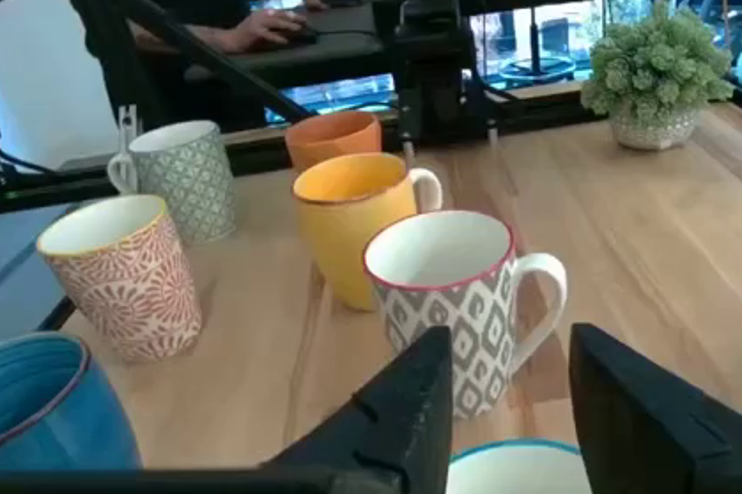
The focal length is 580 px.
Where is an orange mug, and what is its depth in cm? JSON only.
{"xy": [312, 144], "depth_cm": 51.3}
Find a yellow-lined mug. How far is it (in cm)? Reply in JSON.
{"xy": [335, 204], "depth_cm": 38.8}
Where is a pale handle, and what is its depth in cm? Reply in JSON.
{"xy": [544, 264], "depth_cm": 30.8}
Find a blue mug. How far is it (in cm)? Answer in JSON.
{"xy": [13, 383], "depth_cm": 29.7}
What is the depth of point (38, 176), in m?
0.756
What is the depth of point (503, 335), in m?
0.316
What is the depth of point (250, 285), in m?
0.505
